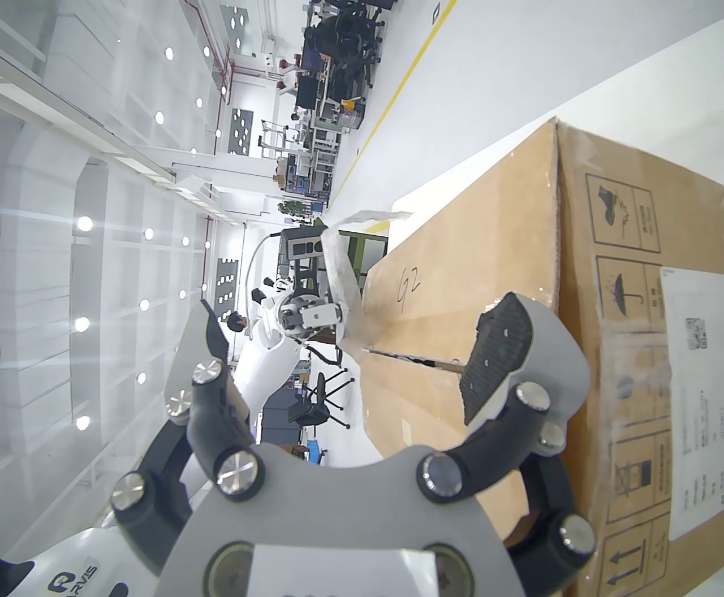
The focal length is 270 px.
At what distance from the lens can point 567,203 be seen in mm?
112

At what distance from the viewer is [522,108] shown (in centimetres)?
113.3

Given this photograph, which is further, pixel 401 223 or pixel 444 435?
pixel 401 223

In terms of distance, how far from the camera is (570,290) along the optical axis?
110mm

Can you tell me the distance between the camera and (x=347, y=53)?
3.528 meters

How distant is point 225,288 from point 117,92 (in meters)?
4.015

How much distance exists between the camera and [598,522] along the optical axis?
0.093 m

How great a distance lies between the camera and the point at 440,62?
195.5 centimetres

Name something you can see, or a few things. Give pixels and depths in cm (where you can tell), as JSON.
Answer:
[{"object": "tape", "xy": [339, 267]}, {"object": "box", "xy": [498, 216], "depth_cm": 14.5}]

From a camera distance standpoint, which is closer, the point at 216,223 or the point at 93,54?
the point at 93,54

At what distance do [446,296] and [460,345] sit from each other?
3.6cm

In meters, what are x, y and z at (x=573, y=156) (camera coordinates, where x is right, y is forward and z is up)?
(0.100, 0.114, 0.061)

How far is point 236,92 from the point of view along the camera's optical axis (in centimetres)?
589.9

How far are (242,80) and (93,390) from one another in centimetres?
679.4

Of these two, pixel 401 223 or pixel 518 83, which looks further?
pixel 518 83

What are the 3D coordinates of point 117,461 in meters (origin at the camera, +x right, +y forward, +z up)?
(-3.925, 4.179, -2.841)

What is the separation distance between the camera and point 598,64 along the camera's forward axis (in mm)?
796

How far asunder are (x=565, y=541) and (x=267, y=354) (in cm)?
41.4
